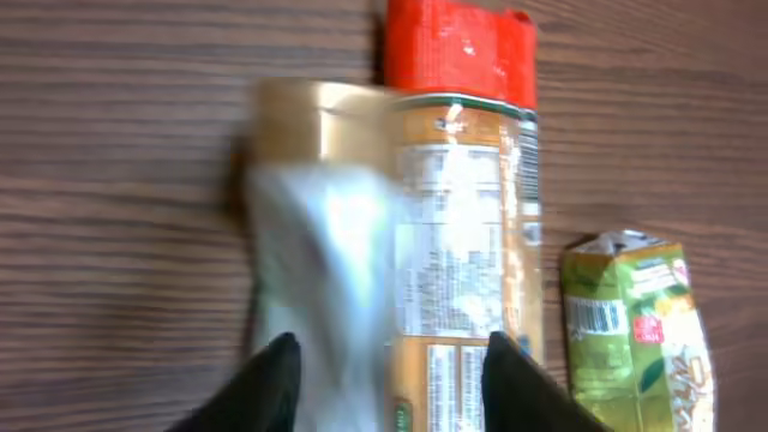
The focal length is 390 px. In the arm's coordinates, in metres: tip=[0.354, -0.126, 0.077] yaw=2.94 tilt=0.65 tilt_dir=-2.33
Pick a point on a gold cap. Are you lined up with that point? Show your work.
Gold cap: at (301, 120)
Going straight down, the gripper lands at: (334, 321)
Error right in the picture ≈ -0.013 m
Error up in the picture ≈ 0.070 m
Picture right, in the arm's axes = (cos(yaw), sin(yaw)) = (cos(2.94), sin(2.94)) = (-0.980, 0.200)
Picture up, in the arm's axes = (-sin(yaw), cos(yaw)) = (-0.200, -0.980)
Move = error right * picture right + error up * picture up = -0.013 * (-0.980, 0.200) + 0.070 * (-0.200, -0.980) = (-0.001, -0.071) m
New position = tip + move = (0.354, -0.126) + (-0.001, -0.071) = (0.353, -0.197) m
Length of the move = sqrt((-0.001)^2 + (-0.071)^2) = 0.071 m
Lined up (within 0.02 m)? 0.071 >= 0.02, so no
